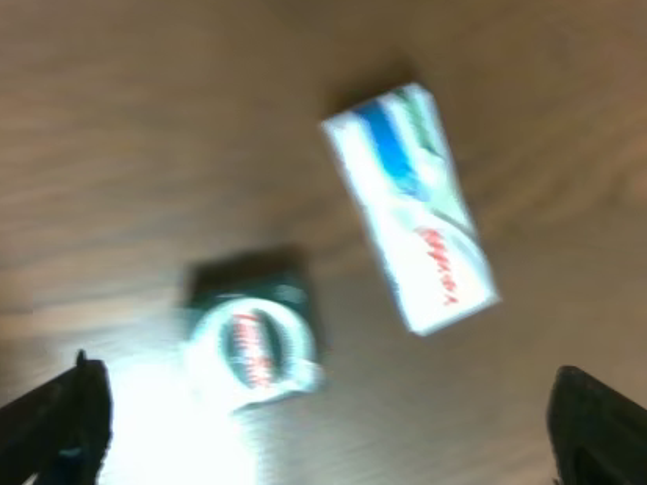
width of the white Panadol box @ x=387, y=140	4.9 centimetres
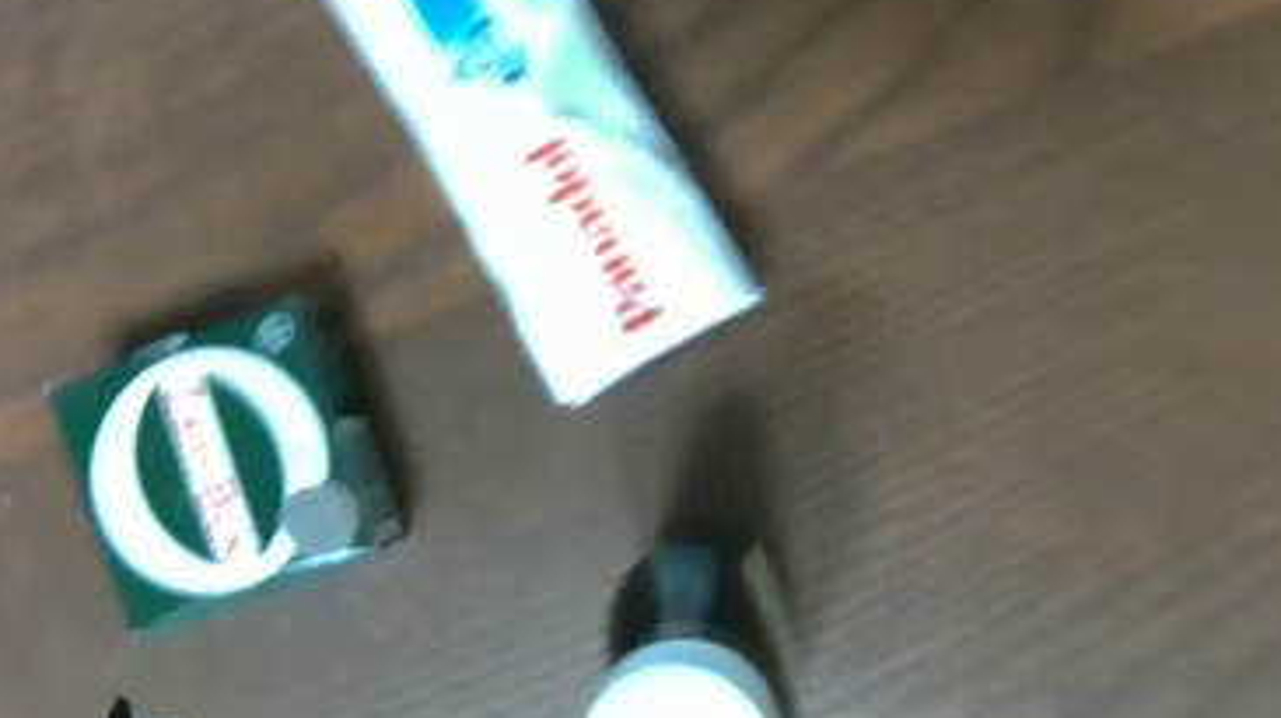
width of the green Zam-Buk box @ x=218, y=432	6.6 centimetres
